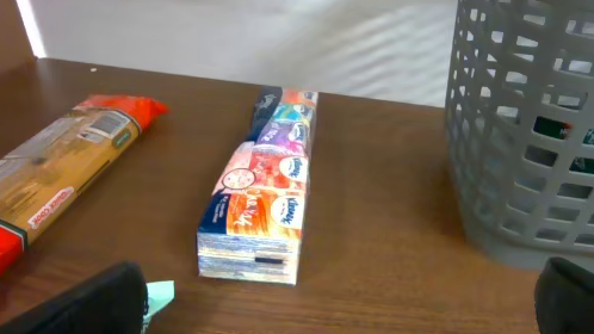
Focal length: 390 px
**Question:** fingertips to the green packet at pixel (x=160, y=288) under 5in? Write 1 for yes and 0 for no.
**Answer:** 0

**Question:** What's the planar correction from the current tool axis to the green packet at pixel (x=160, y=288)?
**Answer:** left by 4.7in and down by 4.5in

